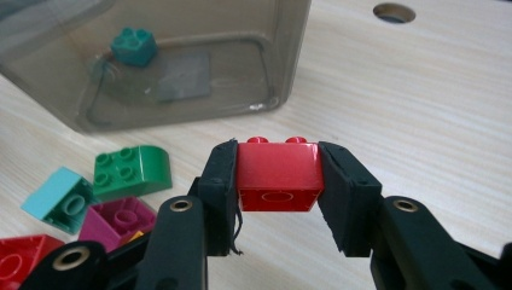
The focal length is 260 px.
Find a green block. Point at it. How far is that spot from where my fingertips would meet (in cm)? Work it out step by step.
Where the fingertips would meet: at (276, 160), depth ≈ 11.2 cm
Green block: at (132, 170), depth ≈ 17.8 cm
Forward = object depth − fingertip depth = 17.8 − 11.2 = 6.6 cm
Right of the fingertips ≈ -9.3 cm
Down from the fingertips ≈ 1.1 cm
Straight-line distance = √(forward² + right² + down²) = √(6.6² + (-9.3)² + 1.1²) = 11.5 cm
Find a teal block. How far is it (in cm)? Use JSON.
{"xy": [57, 203], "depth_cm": 15.8}
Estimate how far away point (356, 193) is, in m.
0.07
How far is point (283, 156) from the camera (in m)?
0.10
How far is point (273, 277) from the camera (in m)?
0.16
